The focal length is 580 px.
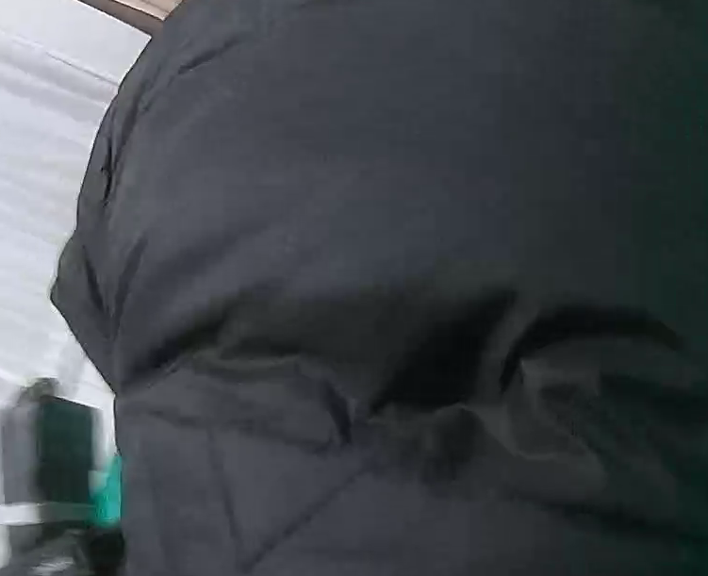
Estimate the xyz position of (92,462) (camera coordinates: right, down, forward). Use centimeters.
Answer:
(-14.9, 8.9, 29.3)

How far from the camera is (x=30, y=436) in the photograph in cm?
27.0

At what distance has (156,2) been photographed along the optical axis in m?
1.872

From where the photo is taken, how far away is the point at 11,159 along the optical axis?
2.234m

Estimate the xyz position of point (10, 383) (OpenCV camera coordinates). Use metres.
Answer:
(-1.474, 0.313, 2.153)

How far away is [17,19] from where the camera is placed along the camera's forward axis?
2.081m

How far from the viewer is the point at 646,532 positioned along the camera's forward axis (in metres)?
0.079

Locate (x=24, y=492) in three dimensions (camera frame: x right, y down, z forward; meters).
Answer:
(-0.179, 0.096, 0.259)

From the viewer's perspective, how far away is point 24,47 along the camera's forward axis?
7.282ft

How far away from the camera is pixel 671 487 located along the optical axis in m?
0.079

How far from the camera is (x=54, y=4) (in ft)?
6.461

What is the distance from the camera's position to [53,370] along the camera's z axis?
2.239 metres

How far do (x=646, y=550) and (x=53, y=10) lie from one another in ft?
8.710
